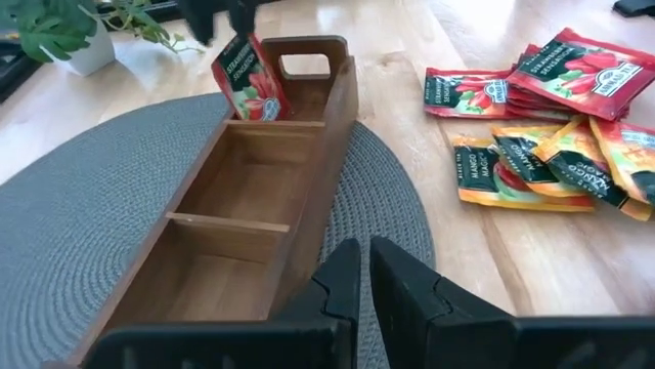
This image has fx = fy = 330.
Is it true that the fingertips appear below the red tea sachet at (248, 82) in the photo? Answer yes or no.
yes

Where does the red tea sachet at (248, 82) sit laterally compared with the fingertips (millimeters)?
left by 68 millimeters

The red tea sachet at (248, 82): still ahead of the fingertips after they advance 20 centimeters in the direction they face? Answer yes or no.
no

